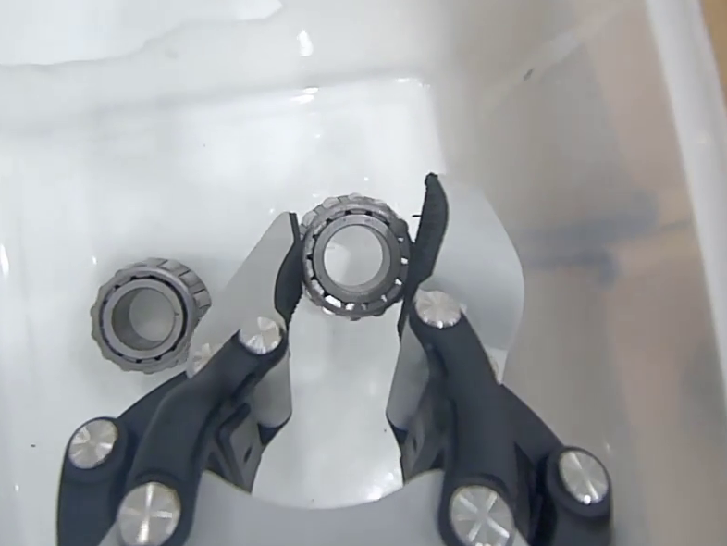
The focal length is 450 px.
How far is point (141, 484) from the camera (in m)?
0.06
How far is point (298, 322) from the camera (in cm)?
16.1
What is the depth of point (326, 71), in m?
0.16
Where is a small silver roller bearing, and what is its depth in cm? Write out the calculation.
Pixel: (146, 312)
Endpoints: (122, 368), (171, 260)
Size in the image = sqrt((171 - 122)**2 + (368 - 260)**2) = 119 px
Physical size ~ 3.7 cm
Depth = focal length * physical size / size in the image = 450 * 3.7 / 119 = 14.0 cm
